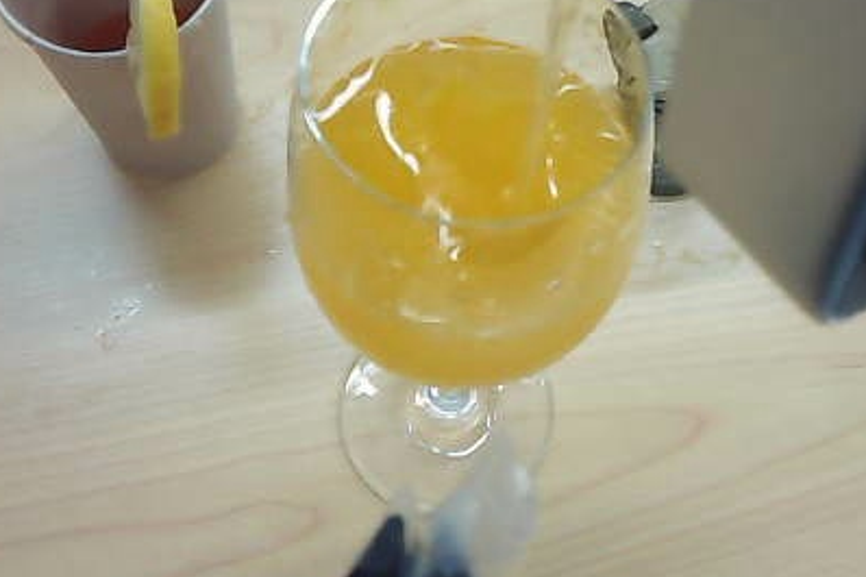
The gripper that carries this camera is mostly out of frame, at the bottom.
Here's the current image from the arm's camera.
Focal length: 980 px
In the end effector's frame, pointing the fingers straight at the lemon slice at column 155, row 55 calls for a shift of 3.5 inches left and 1.1 inches down.
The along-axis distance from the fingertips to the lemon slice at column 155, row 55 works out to 7.3 inches.
